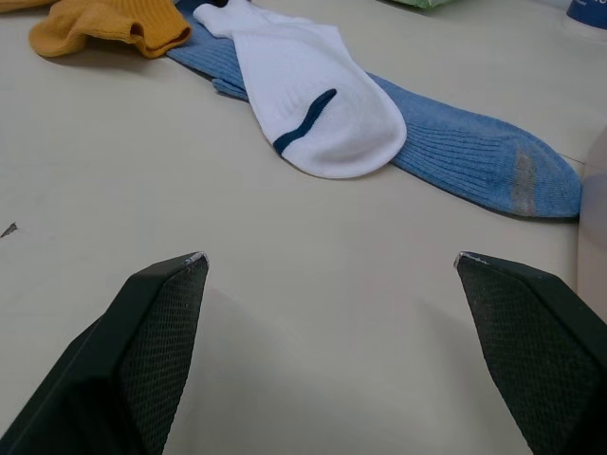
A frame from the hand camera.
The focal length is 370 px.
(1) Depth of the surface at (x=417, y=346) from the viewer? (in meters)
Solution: Close to 0.119 m.
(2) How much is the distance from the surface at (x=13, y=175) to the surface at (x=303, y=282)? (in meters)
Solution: 0.123 m
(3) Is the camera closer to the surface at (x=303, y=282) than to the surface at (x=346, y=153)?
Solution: Yes
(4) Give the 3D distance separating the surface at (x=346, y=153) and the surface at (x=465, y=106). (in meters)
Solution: The distance is about 0.116 m.
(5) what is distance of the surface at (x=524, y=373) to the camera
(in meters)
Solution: Maybe 0.074 m.
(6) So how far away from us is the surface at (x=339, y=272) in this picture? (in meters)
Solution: Looks like 0.136 m.
